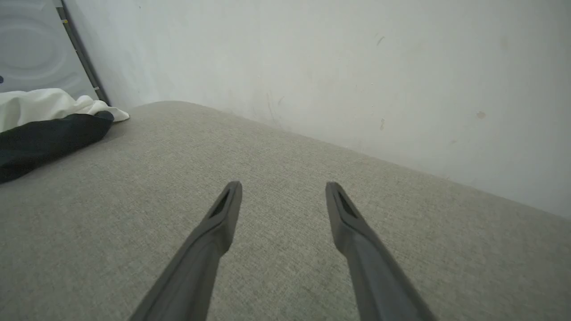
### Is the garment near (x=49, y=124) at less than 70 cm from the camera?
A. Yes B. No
A.

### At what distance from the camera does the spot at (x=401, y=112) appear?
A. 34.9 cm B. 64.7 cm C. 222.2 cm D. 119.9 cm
A.

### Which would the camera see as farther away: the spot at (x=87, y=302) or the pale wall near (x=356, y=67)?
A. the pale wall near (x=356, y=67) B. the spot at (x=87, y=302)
A.

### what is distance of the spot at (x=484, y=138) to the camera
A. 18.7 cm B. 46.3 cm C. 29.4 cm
C.

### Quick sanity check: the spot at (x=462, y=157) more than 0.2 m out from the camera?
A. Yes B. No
A.

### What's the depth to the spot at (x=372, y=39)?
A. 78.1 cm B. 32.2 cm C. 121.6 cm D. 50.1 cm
B.

